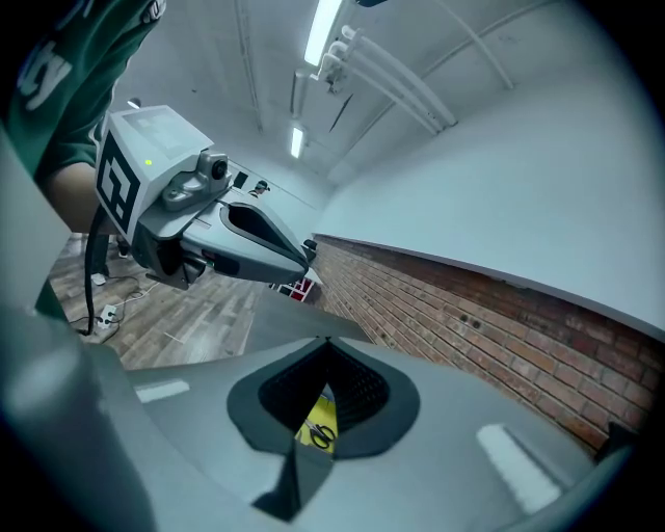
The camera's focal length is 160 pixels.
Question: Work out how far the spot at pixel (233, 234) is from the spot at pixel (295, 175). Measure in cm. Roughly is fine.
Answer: 477

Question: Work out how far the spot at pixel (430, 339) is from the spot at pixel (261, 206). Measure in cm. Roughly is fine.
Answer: 94

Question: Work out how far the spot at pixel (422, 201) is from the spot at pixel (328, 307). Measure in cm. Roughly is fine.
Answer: 148

